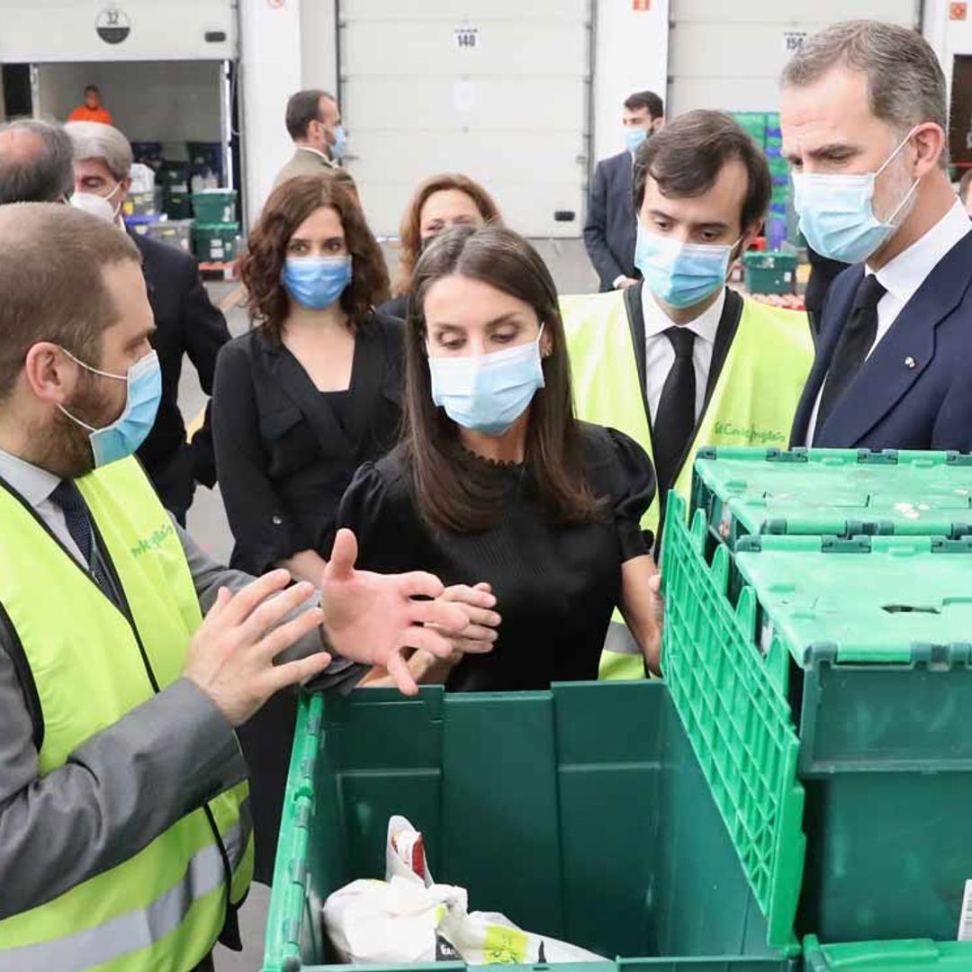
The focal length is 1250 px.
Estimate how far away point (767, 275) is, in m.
8.547
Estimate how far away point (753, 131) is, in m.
10.953
